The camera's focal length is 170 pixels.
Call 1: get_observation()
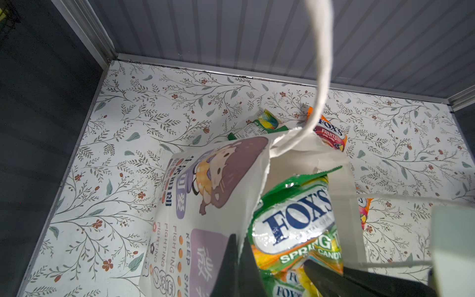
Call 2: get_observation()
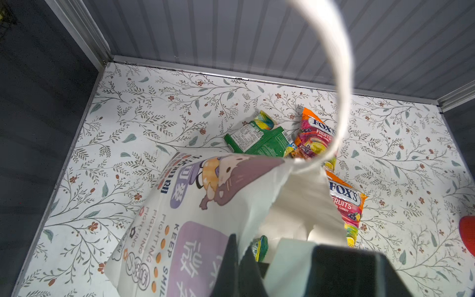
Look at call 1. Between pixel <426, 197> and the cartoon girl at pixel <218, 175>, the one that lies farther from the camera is pixel <426, 197>.
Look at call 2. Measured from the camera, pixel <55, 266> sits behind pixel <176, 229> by 18.2 cm.
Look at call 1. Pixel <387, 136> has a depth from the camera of 50.6 cm.
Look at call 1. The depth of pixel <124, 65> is 46.5 cm.
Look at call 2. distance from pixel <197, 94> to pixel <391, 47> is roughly 55.3 cm
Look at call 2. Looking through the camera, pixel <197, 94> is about 47.5 cm away.
